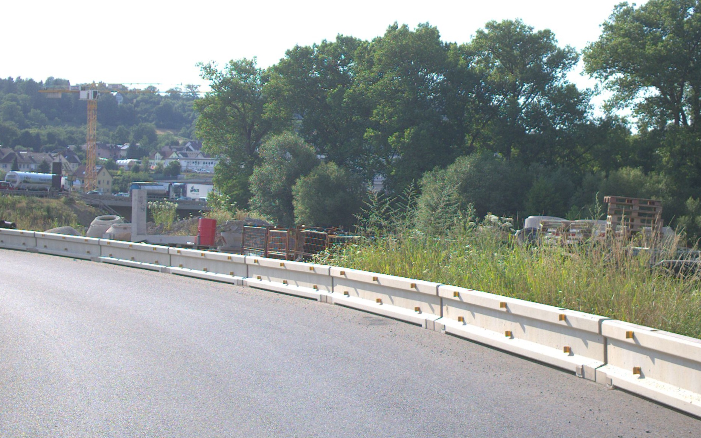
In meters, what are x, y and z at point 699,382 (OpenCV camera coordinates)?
(2.38, 1.11, 8.80)

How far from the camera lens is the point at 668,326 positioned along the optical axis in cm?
1017

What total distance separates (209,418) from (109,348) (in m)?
4.49

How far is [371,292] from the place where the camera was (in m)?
16.9

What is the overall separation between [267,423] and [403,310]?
6955mm

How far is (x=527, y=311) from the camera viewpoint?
12.0m

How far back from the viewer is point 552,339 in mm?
11520

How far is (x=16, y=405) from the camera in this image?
9.62m

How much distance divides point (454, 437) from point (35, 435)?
2.71m

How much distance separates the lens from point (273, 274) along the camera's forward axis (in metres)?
21.1

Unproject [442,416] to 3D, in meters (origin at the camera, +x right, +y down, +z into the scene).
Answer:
(0.64, 1.36, 8.93)

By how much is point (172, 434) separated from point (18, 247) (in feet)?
86.3

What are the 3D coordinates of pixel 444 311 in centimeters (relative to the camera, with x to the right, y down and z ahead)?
(104, 102, 1442)

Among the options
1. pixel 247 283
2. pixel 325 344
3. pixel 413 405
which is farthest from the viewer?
pixel 247 283

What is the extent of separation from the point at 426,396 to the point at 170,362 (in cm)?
312

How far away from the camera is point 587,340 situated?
1082 cm

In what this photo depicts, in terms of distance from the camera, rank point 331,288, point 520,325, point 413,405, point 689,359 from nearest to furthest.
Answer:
point 689,359 → point 413,405 → point 520,325 → point 331,288

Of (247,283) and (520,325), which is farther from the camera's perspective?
(247,283)

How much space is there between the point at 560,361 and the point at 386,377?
1524 millimetres

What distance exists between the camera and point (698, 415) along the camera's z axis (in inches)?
341

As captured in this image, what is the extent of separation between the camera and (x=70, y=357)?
1247 cm

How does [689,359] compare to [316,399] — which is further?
[316,399]

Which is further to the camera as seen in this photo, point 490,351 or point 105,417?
point 490,351
